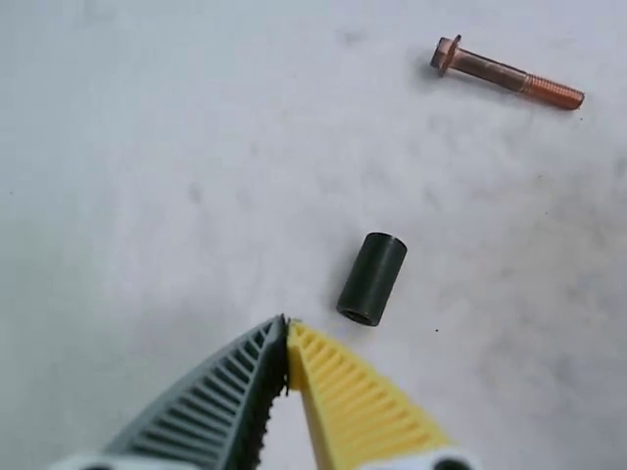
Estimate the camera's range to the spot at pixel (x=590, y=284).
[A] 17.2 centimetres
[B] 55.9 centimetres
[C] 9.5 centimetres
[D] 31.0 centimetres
A
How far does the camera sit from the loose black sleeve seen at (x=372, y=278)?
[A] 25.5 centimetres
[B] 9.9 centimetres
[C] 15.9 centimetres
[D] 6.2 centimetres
C
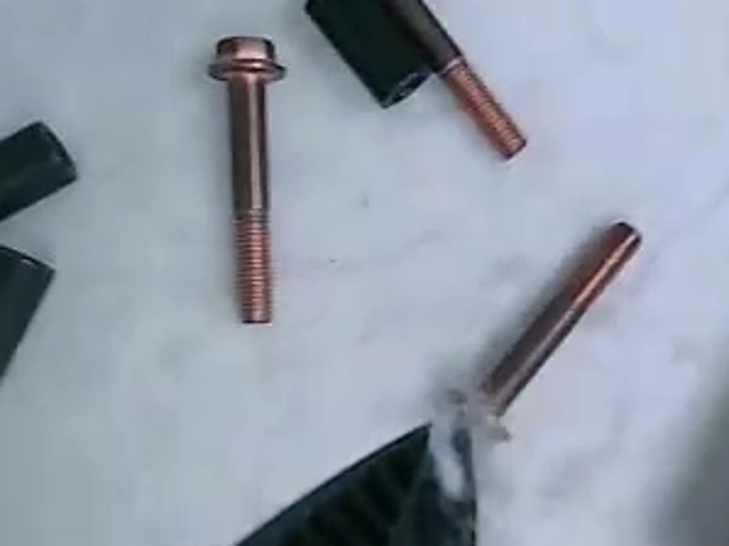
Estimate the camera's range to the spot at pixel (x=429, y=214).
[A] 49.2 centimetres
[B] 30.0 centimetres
B
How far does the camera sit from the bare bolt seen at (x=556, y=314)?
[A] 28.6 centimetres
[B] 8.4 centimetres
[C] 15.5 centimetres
A
